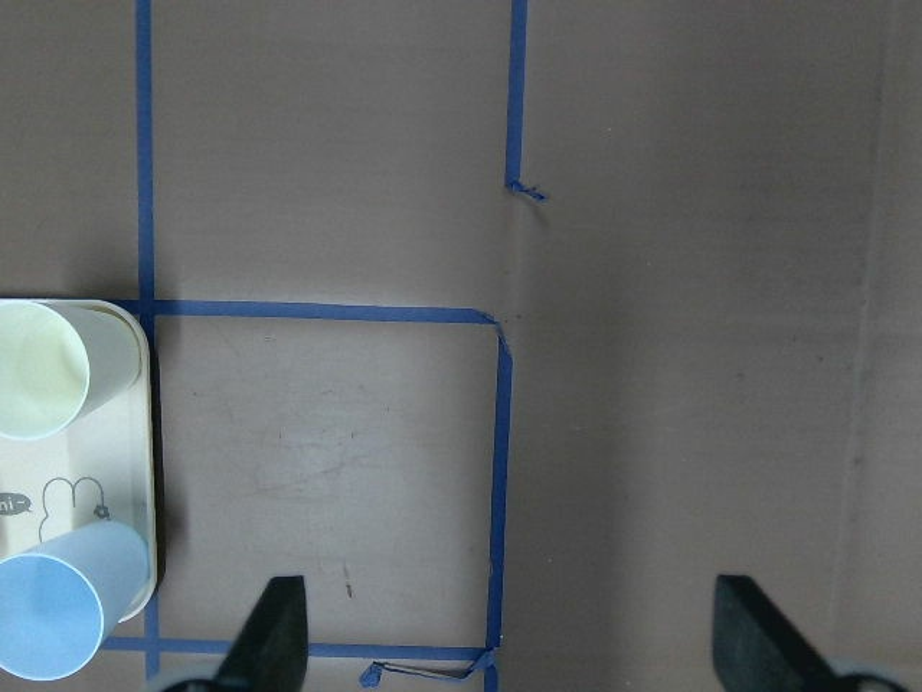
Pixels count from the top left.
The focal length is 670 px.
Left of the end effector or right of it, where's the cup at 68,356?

left

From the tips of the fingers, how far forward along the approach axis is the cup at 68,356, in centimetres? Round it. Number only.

29

